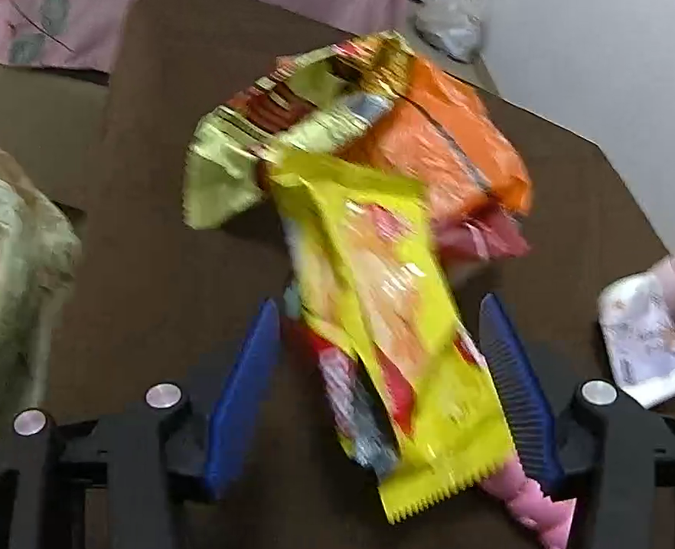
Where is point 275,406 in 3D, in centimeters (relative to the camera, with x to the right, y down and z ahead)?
(-2.2, 4.7, 16.2)

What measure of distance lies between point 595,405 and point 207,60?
0.906ft

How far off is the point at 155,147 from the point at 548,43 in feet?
4.938

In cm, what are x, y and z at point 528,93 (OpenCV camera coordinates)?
(63.3, -58.5, 138.2)

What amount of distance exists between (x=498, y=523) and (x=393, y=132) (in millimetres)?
198

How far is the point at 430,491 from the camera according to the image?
0.130 meters

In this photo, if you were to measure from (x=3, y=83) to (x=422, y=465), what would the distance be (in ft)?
2.159

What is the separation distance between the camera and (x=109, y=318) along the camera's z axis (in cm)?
15.2

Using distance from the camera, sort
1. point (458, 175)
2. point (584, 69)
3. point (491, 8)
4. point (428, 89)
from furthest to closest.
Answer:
point (491, 8) → point (584, 69) → point (428, 89) → point (458, 175)

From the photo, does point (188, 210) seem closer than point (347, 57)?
Yes

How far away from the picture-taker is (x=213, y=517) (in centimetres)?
13.0

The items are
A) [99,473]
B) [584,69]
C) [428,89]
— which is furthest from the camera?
[584,69]

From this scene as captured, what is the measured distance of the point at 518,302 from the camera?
0.264 meters

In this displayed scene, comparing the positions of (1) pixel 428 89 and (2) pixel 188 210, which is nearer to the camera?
(2) pixel 188 210

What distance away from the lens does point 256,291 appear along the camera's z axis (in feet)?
0.613

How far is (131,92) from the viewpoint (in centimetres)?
22.1

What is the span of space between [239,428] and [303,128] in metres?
0.147

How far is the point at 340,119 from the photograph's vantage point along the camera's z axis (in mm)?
207

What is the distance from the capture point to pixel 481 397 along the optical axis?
0.442 ft

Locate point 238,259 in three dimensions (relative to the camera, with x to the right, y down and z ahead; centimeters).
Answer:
(-4.1, -0.6, 19.1)

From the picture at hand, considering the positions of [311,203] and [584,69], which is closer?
[311,203]

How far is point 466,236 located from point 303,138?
83 millimetres

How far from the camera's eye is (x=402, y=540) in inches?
5.89
